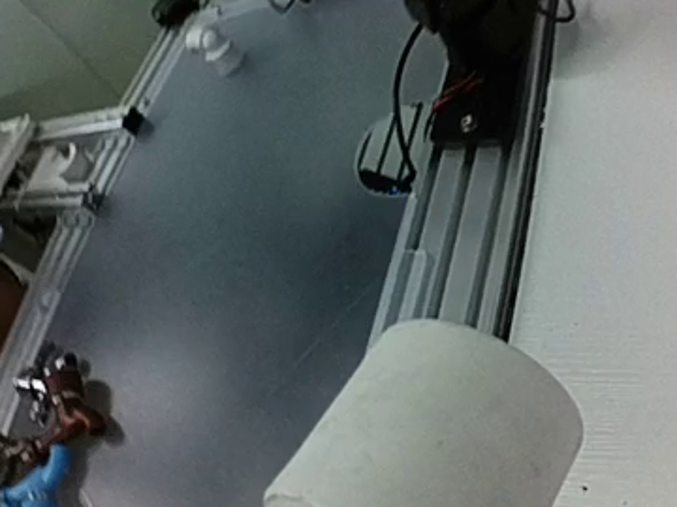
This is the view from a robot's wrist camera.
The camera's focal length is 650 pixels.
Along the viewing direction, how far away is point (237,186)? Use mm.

631 mm.

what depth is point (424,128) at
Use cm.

53.6 cm.

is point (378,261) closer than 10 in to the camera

No.

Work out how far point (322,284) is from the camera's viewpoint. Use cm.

51.2 cm.

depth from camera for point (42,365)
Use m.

0.644 m.

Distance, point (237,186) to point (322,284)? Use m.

0.172 m.

